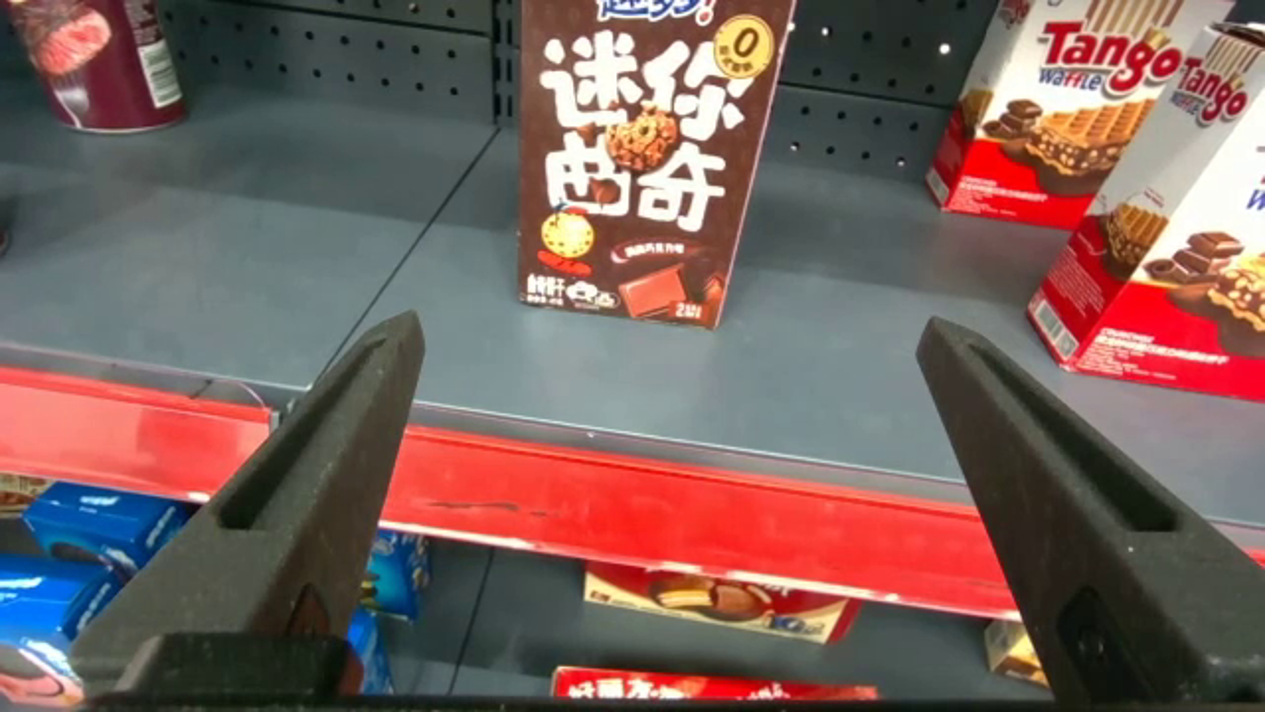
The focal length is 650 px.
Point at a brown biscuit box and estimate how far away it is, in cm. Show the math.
Position in the image: (643, 157)
Edge pixels: (519, 159), (753, 164)
Size in pixels = sqrt((753 - 519)^2 + (164 - 159)^2) = 234 px
True size: about 9.0 cm
Distance = focal length * true size / size in pixels = 650 * 9.0 / 234 = 25.0 cm
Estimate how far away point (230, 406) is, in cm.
23.5
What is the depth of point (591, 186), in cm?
25.6
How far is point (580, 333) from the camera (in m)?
0.279
